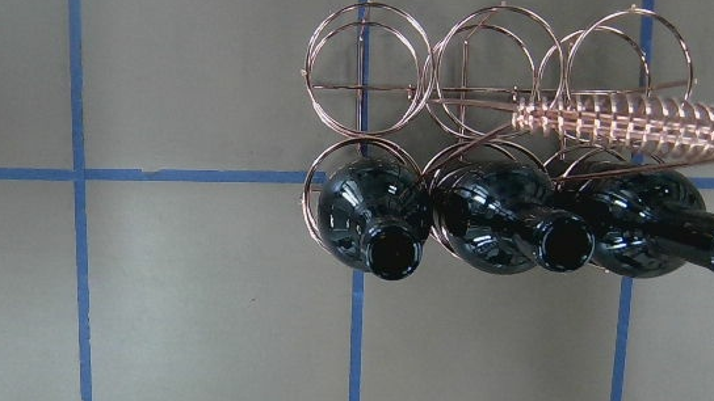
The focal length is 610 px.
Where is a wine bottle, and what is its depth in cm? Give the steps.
Position in the image: (373, 205)
Edge pixels: (320, 196), (429, 232)
Size in the image = √((429 − 320)² + (232 − 196)²) = 115 px
Physical size ≈ 6.9 cm
Distance from the camera = focal length × physical size ÷ size in the image = 610 × 6.9 ÷ 115 = 36.6 cm
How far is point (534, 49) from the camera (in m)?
0.514
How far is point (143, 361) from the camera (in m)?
0.554
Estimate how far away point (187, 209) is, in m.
0.535
